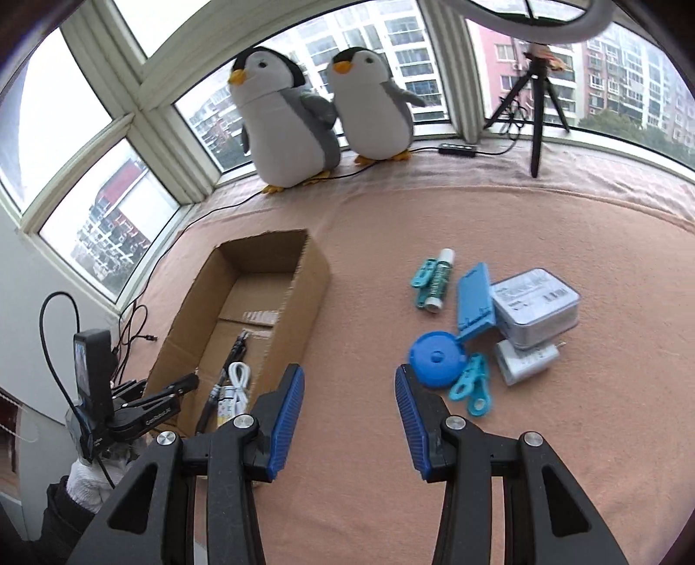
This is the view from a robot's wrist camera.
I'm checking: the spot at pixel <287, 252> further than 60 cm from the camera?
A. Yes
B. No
B.
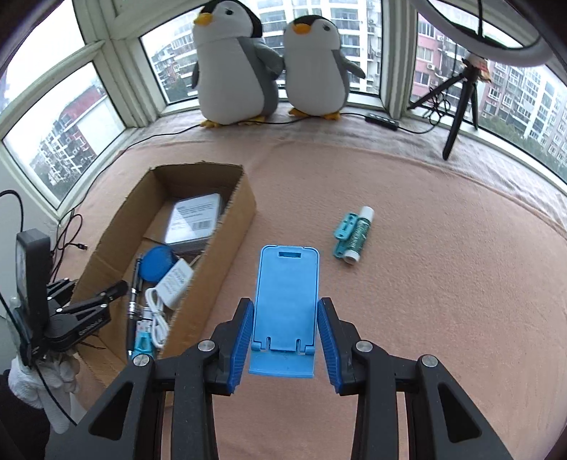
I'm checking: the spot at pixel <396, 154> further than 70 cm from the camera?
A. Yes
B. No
B.
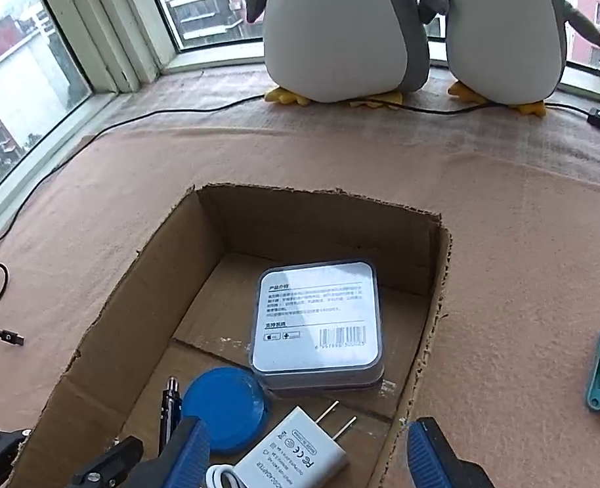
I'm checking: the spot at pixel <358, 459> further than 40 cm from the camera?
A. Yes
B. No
B.
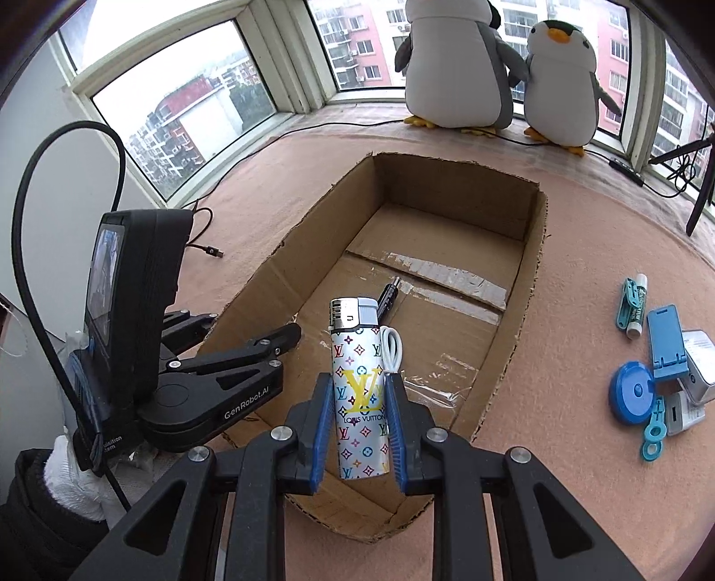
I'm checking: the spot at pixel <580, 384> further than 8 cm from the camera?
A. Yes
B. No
A.
